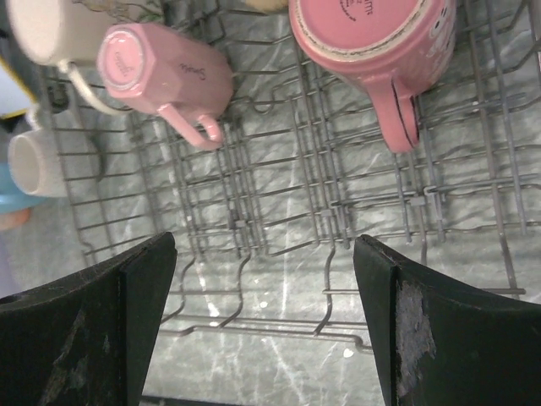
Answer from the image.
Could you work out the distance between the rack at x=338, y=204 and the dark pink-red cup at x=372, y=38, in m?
0.174 metres
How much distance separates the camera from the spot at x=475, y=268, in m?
0.280 metres
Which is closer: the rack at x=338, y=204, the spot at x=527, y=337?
the spot at x=527, y=337
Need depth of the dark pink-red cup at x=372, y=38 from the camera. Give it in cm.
17.1 centimetres
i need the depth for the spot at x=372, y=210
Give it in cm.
31.3 centimetres
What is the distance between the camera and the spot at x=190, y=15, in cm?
37.1 centimetres
